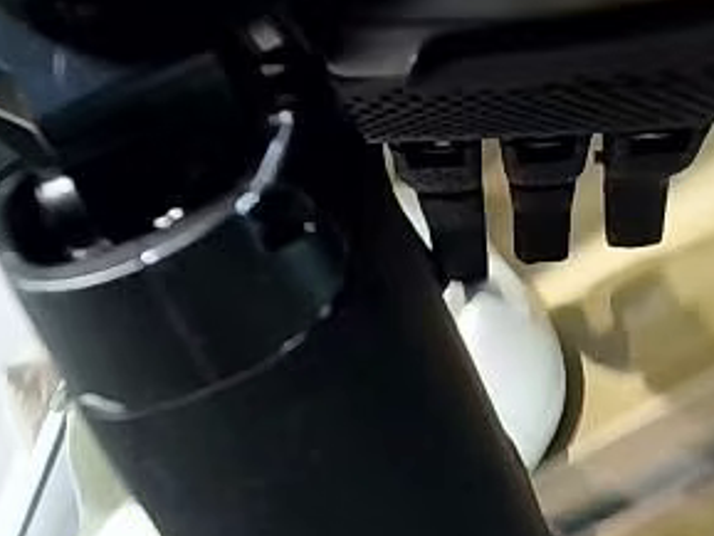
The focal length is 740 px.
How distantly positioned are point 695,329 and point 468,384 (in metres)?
0.135

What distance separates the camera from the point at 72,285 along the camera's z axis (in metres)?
0.051

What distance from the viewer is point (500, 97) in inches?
2.62

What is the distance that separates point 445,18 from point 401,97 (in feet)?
0.039

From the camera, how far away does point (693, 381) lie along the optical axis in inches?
6.64

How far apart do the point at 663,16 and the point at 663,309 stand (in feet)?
0.490

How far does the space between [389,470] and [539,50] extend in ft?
0.113

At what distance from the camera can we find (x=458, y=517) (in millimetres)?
61

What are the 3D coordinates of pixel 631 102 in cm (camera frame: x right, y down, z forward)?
(2.6, -1.6, 6.9)

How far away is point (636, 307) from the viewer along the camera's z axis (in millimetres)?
197

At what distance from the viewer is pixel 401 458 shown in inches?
2.27

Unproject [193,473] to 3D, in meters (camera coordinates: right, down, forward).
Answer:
(-0.012, 0.015, 0.056)

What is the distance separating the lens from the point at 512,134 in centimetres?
7.8

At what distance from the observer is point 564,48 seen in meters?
0.057

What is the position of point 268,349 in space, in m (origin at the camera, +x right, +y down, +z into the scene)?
(-0.006, 0.006, 0.052)

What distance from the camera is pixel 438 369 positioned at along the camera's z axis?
0.060 meters

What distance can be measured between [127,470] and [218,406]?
1.1 centimetres
